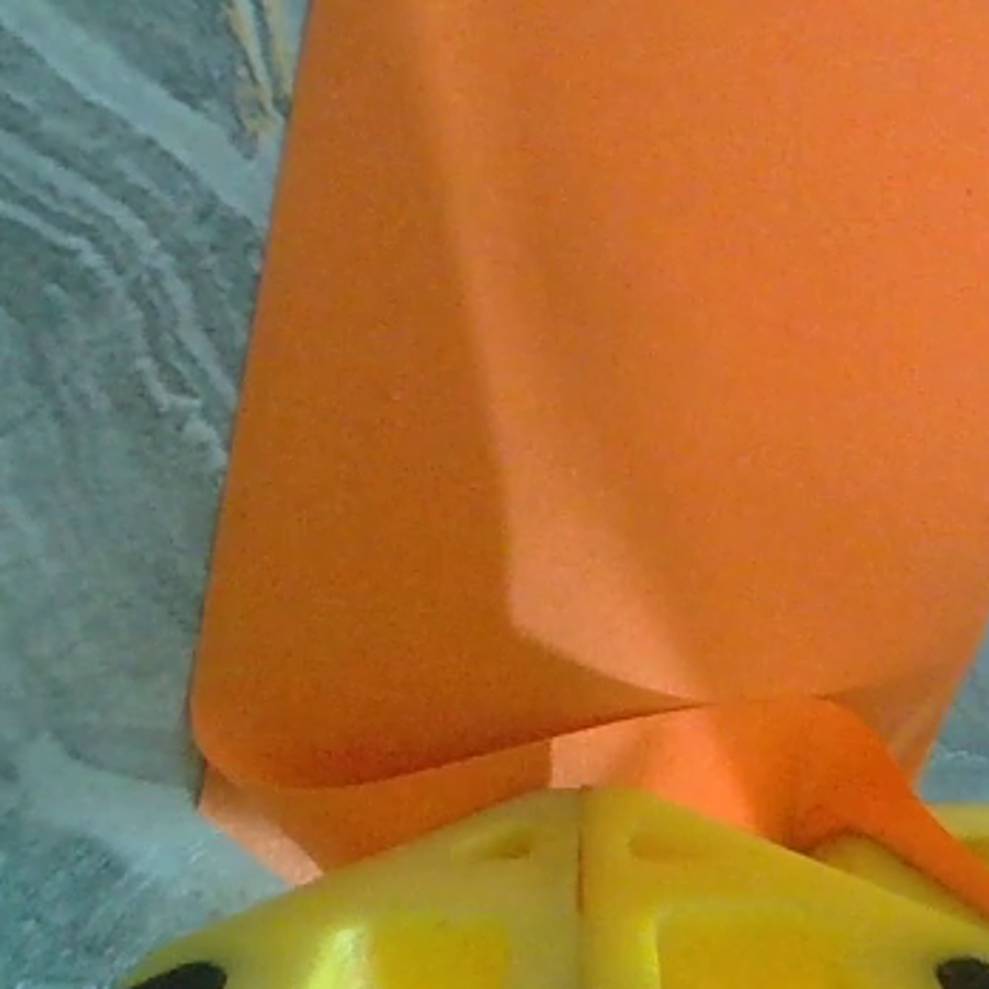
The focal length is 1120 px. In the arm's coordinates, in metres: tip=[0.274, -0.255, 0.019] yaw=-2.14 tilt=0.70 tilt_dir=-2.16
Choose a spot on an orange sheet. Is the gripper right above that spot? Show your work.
Orange sheet: pixel (760, 103)
Where the gripper would land: (538, 817)
Offset right in the image ≈ 0.021 m
Offset up in the image ≈ 0.058 m
Image right, in the arm's axes = (cos(yaw), sin(yaw)) = (cos(-2.14), sin(-2.14)) = (-0.539, -0.842)
Image up, in the arm's axes = (-sin(yaw), cos(yaw)) = (0.842, -0.539)
Move = offset right · image right + offset up · image up = 0.021 · (-0.539, -0.842) + 0.058 · (0.842, -0.539) = (0.038, -0.049) m
New position = tip + move = (0.274, -0.255) + (0.038, -0.049) = (0.312, -0.304) m
Length of the move = √(0.038² + (-0.049)²) = 0.062 m
Lined up (within 0.02 m)? 0.062 ≥ 0.02, so no
